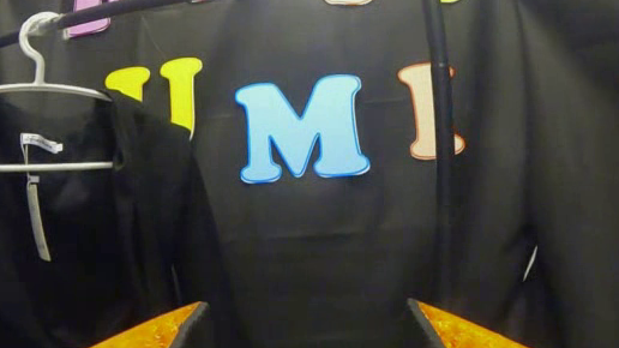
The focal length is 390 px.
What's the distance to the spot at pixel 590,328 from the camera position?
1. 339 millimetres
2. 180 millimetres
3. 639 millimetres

3

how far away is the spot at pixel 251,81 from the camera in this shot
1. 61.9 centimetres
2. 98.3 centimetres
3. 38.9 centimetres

2

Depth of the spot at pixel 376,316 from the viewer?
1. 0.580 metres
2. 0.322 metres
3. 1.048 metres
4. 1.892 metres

3

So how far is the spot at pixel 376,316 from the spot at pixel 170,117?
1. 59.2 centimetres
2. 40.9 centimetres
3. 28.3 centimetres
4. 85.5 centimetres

4

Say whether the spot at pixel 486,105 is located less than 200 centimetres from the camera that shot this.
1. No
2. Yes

2

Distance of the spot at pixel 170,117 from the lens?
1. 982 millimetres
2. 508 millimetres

1

